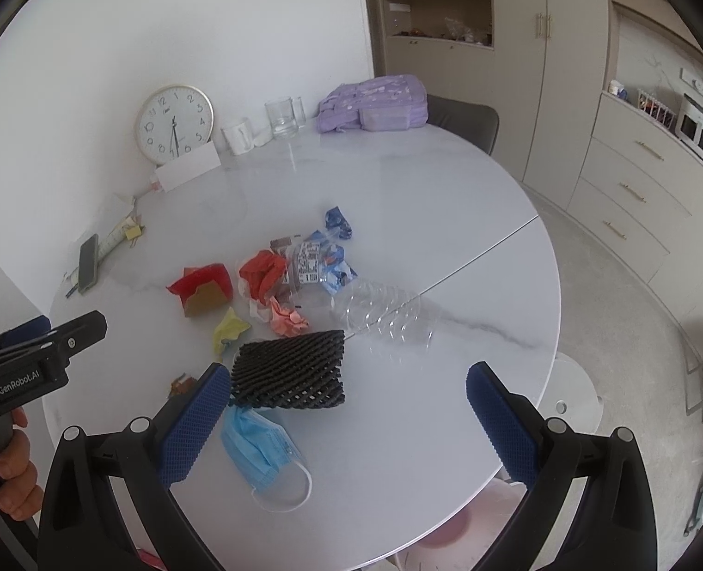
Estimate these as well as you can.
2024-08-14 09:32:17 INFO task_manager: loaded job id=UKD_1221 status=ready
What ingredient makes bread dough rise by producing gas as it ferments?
Yeast

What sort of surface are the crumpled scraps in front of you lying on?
They are lying on a white, rounded tabletop with faint grey marbling.

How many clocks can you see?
I can see one clock.

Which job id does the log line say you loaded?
The job id loaded was UKD_1221.

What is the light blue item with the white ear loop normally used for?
It is a face mask, normally worn over the nose and mouth to help block germs and dust.

If I'm looking through this camera, how far away is the table seen at <440, 202>? In centimetres, please.
49.2

